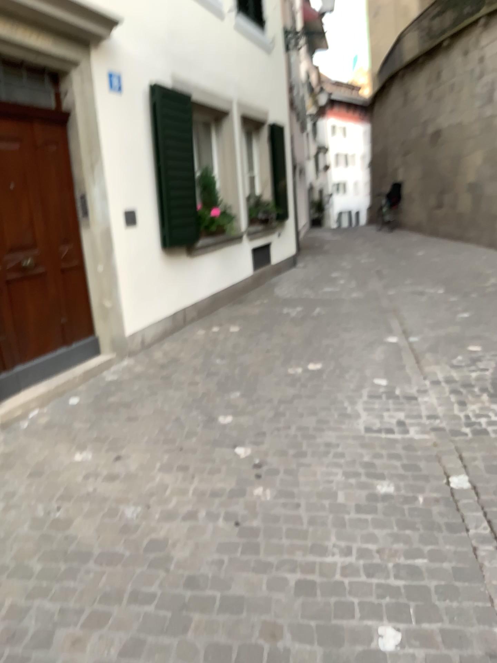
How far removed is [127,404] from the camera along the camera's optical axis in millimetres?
3932

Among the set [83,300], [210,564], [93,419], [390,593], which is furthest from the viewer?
[83,300]

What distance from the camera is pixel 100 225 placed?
461 centimetres

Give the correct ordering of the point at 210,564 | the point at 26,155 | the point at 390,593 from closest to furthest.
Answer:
the point at 390,593 → the point at 210,564 → the point at 26,155

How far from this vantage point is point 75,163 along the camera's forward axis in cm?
442

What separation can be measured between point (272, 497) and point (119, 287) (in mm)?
2794

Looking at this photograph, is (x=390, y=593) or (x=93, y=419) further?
(x=93, y=419)

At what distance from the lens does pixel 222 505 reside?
2.65m

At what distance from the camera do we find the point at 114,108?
4844 mm

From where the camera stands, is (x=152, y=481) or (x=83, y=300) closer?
(x=152, y=481)

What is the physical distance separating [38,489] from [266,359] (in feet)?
7.74

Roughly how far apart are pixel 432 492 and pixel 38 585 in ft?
5.87

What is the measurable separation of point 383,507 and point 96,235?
3.19 meters

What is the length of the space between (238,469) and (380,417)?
1083 mm

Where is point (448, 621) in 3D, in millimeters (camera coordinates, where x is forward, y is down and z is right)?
(1911, 1000, 680)

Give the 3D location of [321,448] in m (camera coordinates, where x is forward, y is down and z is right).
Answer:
(3.19, 0.68, 0.41)

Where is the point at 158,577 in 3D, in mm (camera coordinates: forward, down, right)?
(2172, 966, -357)

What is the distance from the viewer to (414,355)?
475cm

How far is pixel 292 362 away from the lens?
4.70 meters

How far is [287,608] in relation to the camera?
1988mm

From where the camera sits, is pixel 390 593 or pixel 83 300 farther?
pixel 83 300

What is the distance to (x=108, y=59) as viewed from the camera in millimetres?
4648

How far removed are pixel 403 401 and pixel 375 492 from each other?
1.20 metres
